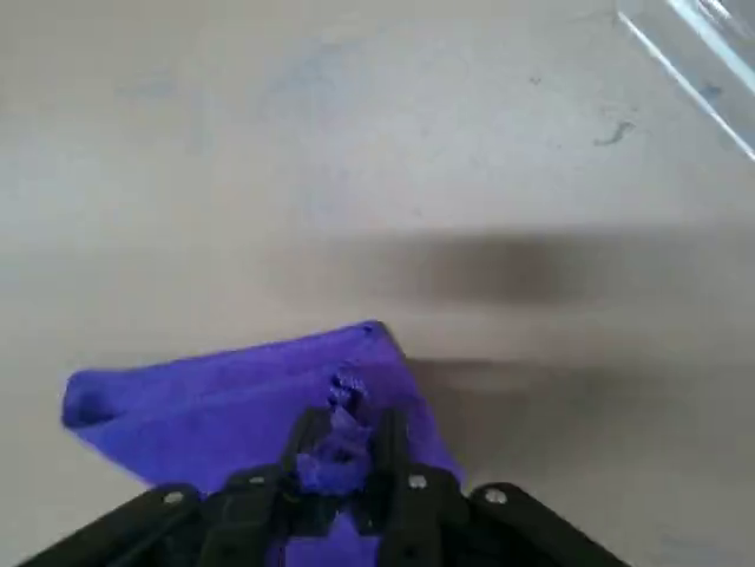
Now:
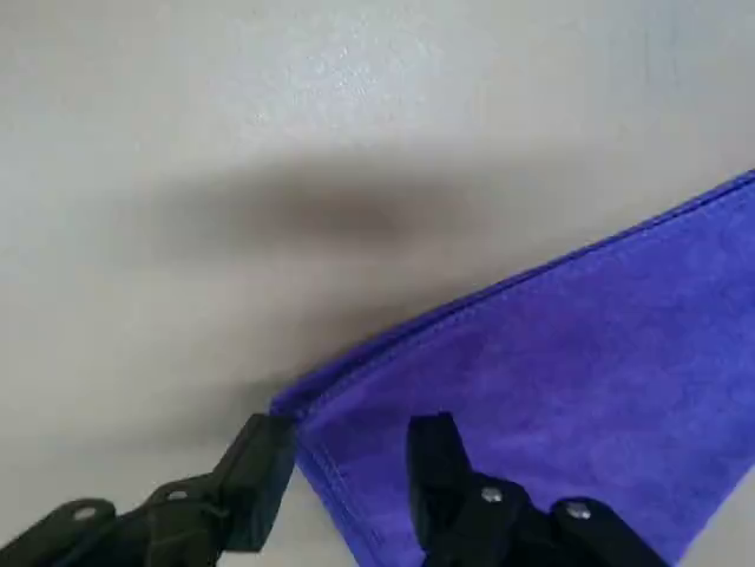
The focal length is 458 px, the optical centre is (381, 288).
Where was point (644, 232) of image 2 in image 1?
[308, 344]
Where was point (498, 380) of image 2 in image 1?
[209, 429]
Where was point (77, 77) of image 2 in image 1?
out of view
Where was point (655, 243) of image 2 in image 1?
[316, 355]
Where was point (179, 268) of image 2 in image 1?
[30, 298]
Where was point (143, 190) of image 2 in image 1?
[16, 247]
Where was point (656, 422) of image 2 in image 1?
hidden
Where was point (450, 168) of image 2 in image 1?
[180, 269]
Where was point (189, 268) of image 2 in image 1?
[35, 299]
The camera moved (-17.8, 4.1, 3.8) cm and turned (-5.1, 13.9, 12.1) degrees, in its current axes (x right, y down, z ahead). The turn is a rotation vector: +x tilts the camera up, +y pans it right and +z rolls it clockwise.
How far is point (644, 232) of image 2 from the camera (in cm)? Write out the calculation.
Match in image 1: (308, 344)
Lens distortion: small
Without the rotation = (308, 344) rotated by (5.1, -13.9, -12.1) degrees = (199, 333)
Shift in x = 199 - 644 = -445 px
Pixels from centre = 199 - 381 = -182 px
Depth = (focal length × move right - pixels from centre × move ahead) / shift = (458 × (-17.8) - (-182) × 3.8) / (-445) = (-8152.4 - (-691.6)) / (-445) = -7460.8 / (-445) = 16.8 cm
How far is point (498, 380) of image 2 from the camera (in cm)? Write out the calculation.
Match in image 1: (209, 429)
Lens distortion: small
Without the rotation = (209, 429) rotated by (5.1, -13.9, -12.1) degrees = (109, 448)
Shift in x = 109 - 498 = -389 px
Pixels from centre = 109 - 381 = -272 px
Depth = (focal length × move right - pixels from centre × move ahead) / shift = (458 × (-17.8) - (-272) × 3.8) / (-389) = (-8152.4 - (-1033.6)) / (-389) = -7118.8 / (-389) = 18.3 cm
